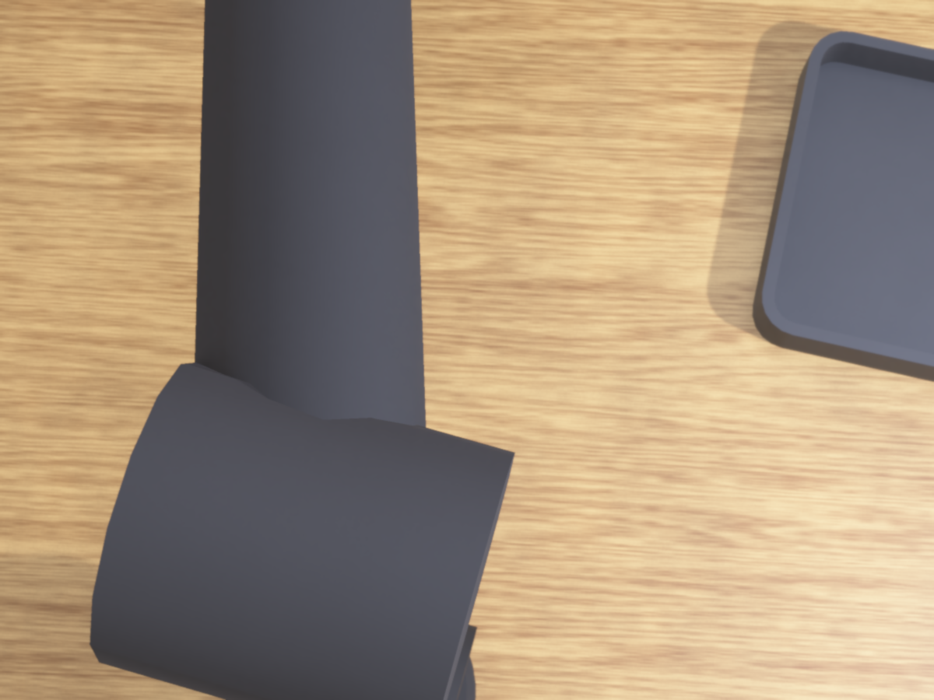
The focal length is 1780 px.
(1) How far away from the viewer does the spot at [786, 214] sit? Tell me briefly.
Solution: Roughly 83.2 centimeters.
(2) How far into the scene is the spot at [815, 289], counting from the camera? Tell me briefly.
Solution: Depth: 85.1 centimeters.
(3) hey which is further back, the spot at [283, 661] or the spot at [814, 526]
Tell me briefly.
Solution: The spot at [814, 526] is farther.
(4) How far away does the spot at [842, 280] sit from the point where this was shot? Tell me briefly.
Solution: About 85.2 centimeters.
(5) What distance separates the spot at [815, 289] from the spot at [283, 661]? Tell me briefly.
Solution: The distance is about 51.6 centimeters.
(6) the camera and the spot at [839, 357] less than 40 centimeters apart? Yes or no?
Solution: no
(7) What distance separates the spot at [879, 106] from the camera? Tell me briefly.
Solution: Approximately 87.1 centimeters.
(8) The spot at [786, 214] from the spot at [814, 526], distance? Tell me briefly.
Solution: 14.7 centimeters
